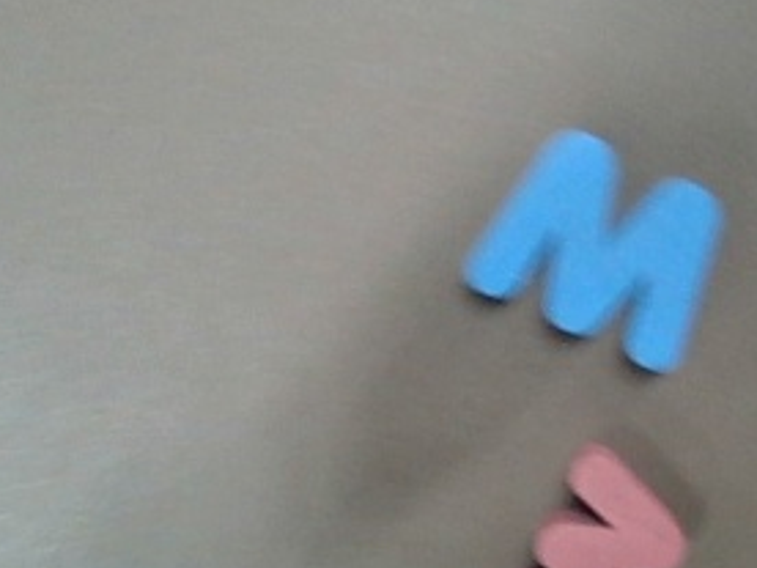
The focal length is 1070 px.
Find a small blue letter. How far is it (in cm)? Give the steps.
Pixel: (651, 264)
Edge pixels: (506, 200), (703, 291)
Span in the image = sqrt((703 - 506)^2 + (291 - 200)^2) = 217 px
Actual span: about 3.6 cm
Distance = focal length * actual span / span in the image = 1070 * 3.6 / 217 = 17.8 cm
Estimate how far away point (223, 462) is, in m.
0.188
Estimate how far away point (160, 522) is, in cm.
19.0
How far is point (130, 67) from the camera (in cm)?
17.9
